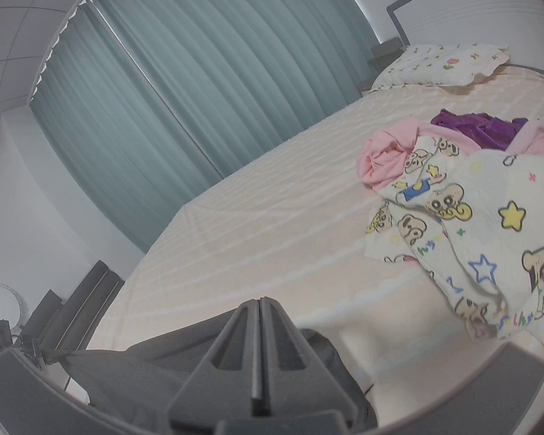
Q1. pixel (122, 210) or pixel (175, 106) nearer to camera
Tell me briefly.
A1. Pixel (175, 106) is nearer the lens.

Q2. What distance is pixel (203, 247) from the camera at? Tell me briefly.
A2. I'd estimate 534 millimeters.

Q3. How distant is pixel (175, 106) from pixel (225, 88)? Tell me briefly.
A3. Looks like 439 millimeters.

